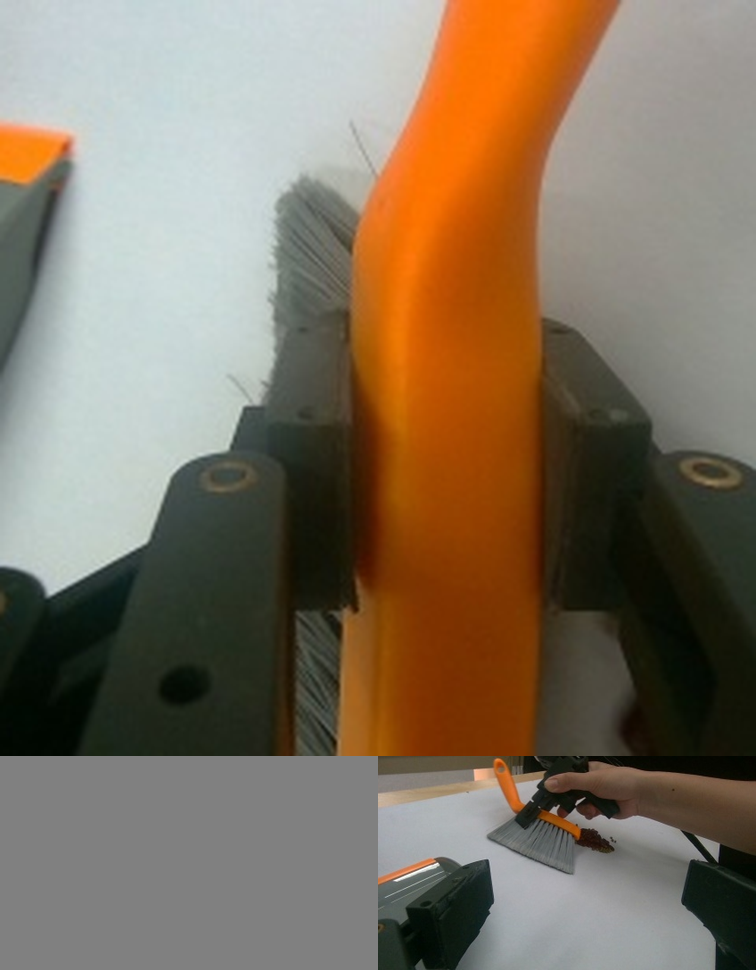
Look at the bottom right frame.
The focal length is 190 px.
The distance between the lens and the crumbs at (595,840) is 14 inches.
The distance from the camera to the spot at pixel (591,836) is 14 inches.
The distance from the camera to the spot at pixel (565,859) comes out to 11 inches.
In terms of distance to the camera, between the spot at pixel (482,824) and the spot at pixel (595,791) the larger belongs to the spot at pixel (482,824).
